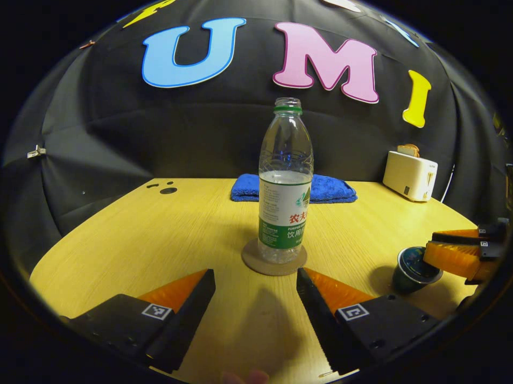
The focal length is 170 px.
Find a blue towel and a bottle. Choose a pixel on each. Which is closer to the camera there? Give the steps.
Blue towel: at (330, 191), depth ≈ 42.2 cm
Bottle: at (287, 160), depth ≈ 16.4 cm
Compare the depths: 16.4 < 42.2
Closer to the camera: bottle
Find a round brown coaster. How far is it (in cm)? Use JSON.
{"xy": [260, 266], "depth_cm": 21.2}
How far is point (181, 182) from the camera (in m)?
0.541
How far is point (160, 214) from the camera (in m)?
0.337
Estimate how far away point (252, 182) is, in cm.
47.2
